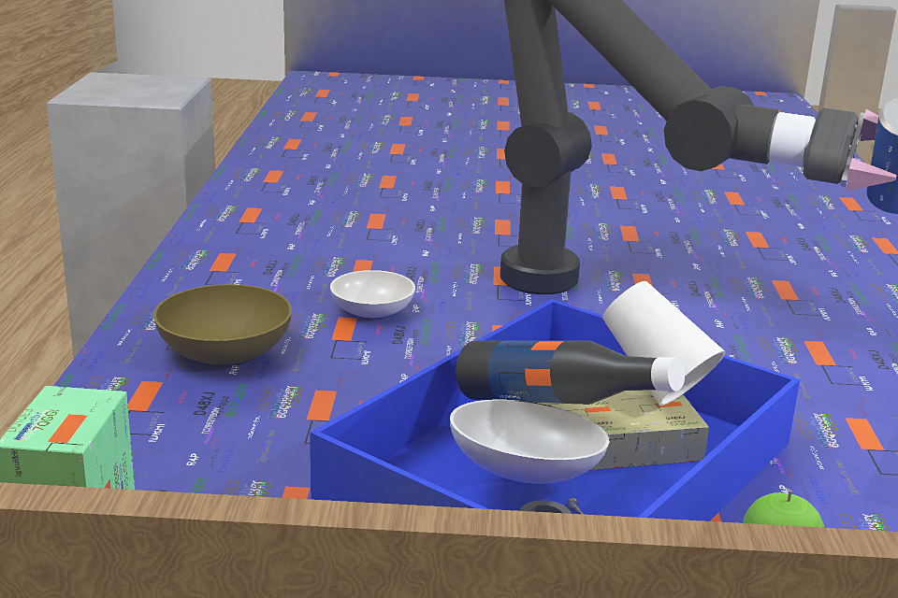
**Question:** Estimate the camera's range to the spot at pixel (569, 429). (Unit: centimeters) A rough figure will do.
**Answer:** 112 cm.

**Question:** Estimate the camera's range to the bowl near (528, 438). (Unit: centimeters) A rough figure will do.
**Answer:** 112 cm.

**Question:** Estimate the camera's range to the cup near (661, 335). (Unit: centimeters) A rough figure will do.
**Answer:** 115 cm.

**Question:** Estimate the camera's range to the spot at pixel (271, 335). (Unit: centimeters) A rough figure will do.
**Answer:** 131 cm.

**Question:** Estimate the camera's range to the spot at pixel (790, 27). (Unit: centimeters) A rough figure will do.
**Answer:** 258 cm.

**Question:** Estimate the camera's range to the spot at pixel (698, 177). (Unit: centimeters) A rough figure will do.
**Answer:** 204 cm.

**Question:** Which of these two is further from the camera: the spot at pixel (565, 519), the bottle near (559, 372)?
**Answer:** The bottle near (559, 372).

